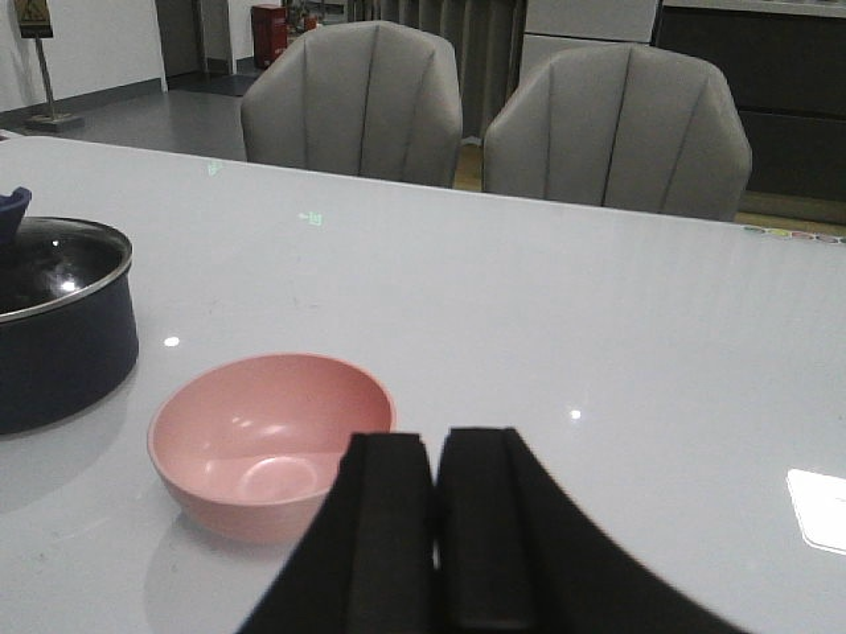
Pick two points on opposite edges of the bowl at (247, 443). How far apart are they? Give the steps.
Real span ≈ 13.0 cm
Edges: (192, 516), (328, 357)
Apparent span = sqrt((328 - 192)^2 + (516 - 357)^2) = 209 px
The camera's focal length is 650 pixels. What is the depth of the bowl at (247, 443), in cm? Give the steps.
Depth = focal length * real span / apparent span = 650 * 13.0 / 209 = 40.4 cm
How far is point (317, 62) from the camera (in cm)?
139.6
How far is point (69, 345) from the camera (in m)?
0.42
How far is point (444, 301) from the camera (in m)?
0.63
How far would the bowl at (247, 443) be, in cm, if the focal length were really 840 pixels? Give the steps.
Depth = focal length * real span / apparent span = 840 * 13.0 / 209 = 52.2 cm
